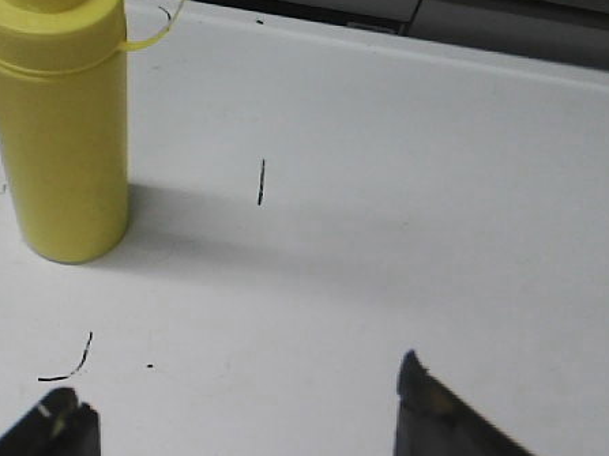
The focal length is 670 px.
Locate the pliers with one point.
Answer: This photo doesn't show any pliers.
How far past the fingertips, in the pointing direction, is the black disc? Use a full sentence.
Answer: I'd need a view that shows the black disc, and this one doesn't.
